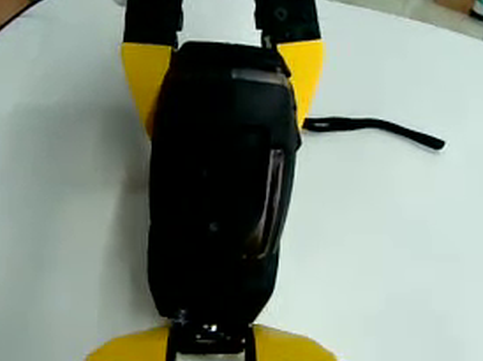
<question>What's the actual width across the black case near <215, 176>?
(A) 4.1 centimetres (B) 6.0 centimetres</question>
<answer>A</answer>
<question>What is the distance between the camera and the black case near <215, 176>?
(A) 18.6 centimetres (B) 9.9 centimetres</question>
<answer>B</answer>
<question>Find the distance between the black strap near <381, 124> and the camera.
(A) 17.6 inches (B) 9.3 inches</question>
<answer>B</answer>
